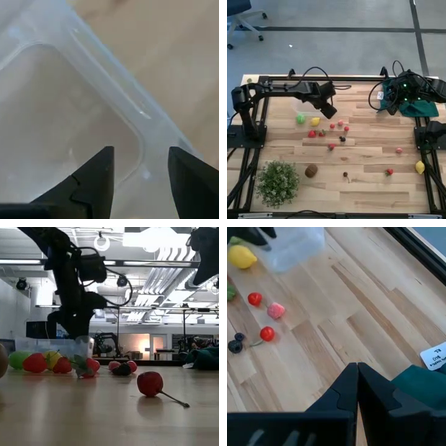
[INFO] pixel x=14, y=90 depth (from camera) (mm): 169
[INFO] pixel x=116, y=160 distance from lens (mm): 171
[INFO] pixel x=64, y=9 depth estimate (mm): 170
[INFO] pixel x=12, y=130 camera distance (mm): 169
